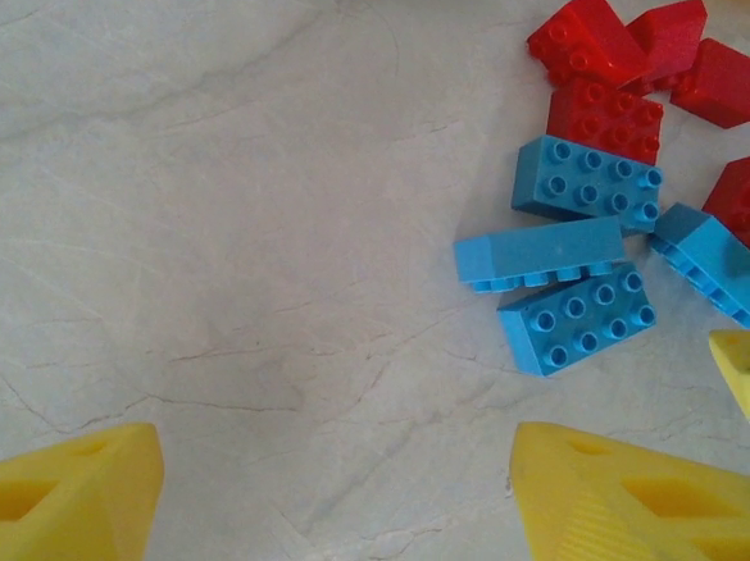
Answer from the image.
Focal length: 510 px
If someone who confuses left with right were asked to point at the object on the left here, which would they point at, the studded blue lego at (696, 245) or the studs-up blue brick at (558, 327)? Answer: the studded blue lego
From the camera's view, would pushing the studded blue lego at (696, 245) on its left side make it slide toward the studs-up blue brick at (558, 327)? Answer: no
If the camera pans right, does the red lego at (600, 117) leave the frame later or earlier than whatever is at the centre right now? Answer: later
